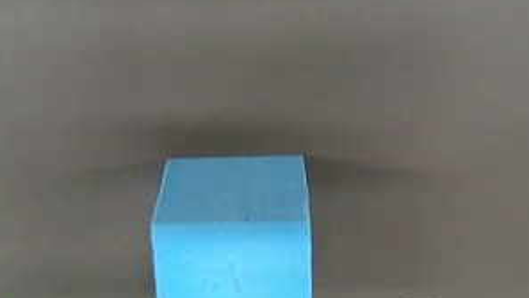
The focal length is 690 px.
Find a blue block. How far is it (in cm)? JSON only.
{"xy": [232, 215], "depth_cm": 24.7}
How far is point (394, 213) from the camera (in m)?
0.315
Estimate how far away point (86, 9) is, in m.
0.288
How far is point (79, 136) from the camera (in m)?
0.306
